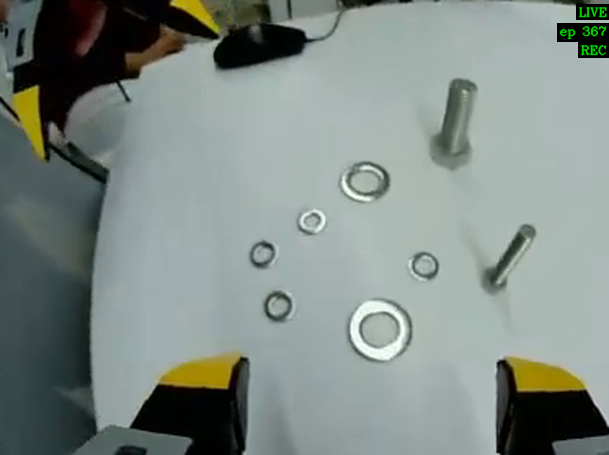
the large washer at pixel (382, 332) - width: 0.03 metres
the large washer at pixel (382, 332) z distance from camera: 0.18 metres
